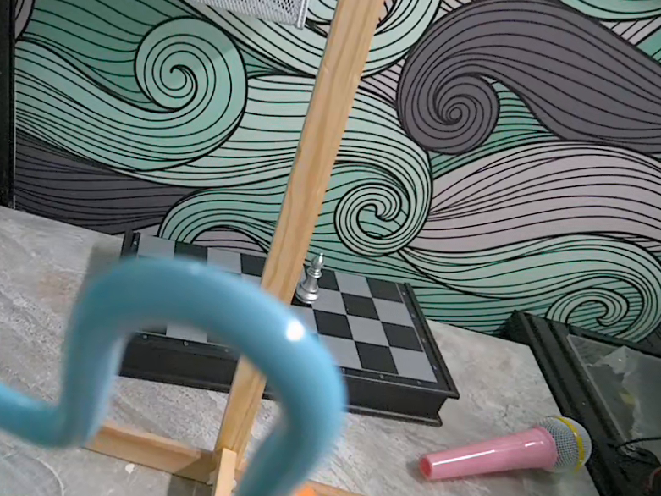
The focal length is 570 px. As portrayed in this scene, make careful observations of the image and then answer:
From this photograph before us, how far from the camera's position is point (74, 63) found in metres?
0.654

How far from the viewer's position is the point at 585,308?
88.1 cm

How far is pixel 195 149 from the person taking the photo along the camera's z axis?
722mm

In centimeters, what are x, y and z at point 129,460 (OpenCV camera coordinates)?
(-17.0, 16.9, 44.9)

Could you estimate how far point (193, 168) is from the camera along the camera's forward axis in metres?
0.733

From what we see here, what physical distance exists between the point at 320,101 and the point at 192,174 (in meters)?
0.431

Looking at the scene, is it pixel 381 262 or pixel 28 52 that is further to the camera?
pixel 381 262

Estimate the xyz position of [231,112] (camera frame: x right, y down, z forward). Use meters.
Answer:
(-0.127, -0.157, 0.703)

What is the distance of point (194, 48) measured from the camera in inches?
26.03

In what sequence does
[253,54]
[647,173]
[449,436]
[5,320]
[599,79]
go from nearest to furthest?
[5,320] < [449,436] < [253,54] < [599,79] < [647,173]

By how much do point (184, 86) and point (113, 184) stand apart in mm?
161

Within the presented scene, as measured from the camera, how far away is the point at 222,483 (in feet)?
1.374

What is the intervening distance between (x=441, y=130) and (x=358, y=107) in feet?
0.344

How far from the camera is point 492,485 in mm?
578

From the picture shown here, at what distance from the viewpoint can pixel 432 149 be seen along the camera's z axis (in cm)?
74.9

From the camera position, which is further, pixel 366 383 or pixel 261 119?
pixel 261 119

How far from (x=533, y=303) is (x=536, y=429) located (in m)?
0.292

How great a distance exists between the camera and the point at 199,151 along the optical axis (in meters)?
0.724

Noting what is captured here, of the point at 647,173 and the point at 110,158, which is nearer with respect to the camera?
the point at 110,158

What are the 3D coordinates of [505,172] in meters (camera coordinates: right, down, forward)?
(0.206, -0.085, 0.773)

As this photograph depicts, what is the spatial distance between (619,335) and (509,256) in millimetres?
212

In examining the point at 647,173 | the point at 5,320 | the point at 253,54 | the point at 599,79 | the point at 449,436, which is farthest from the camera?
the point at 647,173

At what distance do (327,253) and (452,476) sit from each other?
33.7 centimetres
